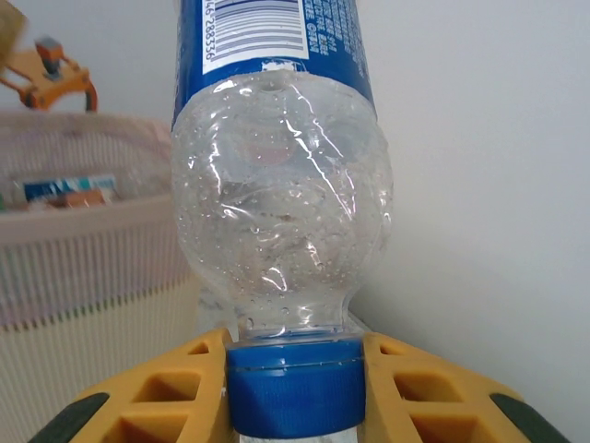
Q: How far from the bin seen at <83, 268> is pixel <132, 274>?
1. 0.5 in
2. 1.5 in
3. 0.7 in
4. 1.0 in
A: 2.
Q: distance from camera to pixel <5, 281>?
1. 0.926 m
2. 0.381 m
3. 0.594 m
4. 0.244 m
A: 4.
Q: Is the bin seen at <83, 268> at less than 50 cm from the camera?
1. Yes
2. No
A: 1.
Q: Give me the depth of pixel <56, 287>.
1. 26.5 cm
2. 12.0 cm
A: 1.
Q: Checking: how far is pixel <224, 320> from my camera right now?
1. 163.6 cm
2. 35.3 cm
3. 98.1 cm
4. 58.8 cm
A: 4.
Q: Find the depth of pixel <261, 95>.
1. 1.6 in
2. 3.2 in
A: 2.
